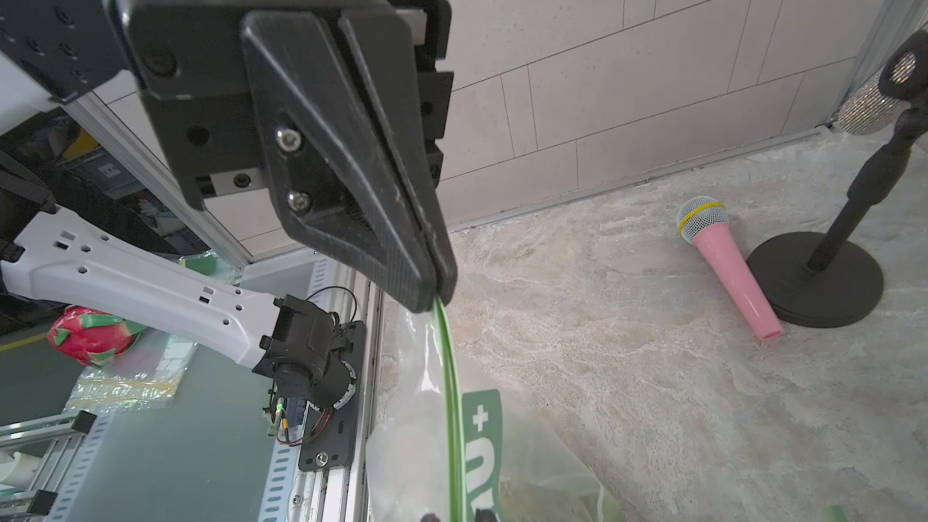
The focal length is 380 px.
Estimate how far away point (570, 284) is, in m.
0.51
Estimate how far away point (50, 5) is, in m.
0.15
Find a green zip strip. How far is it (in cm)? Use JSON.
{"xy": [458, 519], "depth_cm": 8.1}
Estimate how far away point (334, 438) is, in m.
0.48
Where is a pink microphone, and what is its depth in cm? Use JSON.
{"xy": [702, 214], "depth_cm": 45.0}
